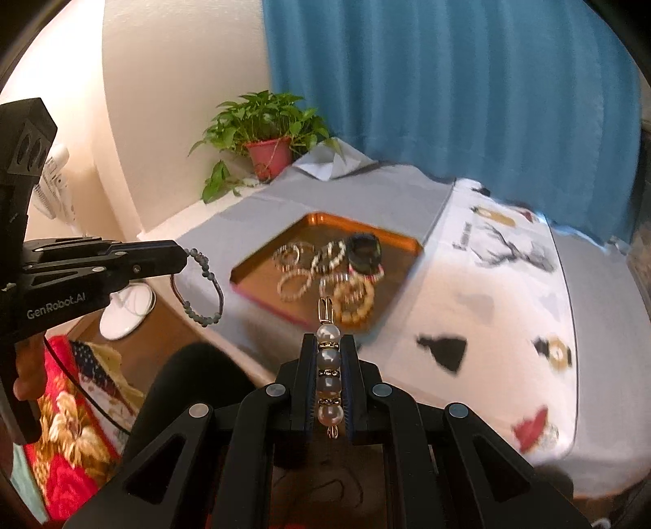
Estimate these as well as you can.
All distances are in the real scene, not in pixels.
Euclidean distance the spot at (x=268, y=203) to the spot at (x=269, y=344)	41.0 cm.
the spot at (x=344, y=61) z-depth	56.0 cm.
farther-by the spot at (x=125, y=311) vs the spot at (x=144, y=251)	88.4 cm.
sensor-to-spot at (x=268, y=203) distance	62.6 cm.
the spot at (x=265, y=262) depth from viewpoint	43.2 cm.
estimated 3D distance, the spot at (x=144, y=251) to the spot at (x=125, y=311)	131.3 cm.
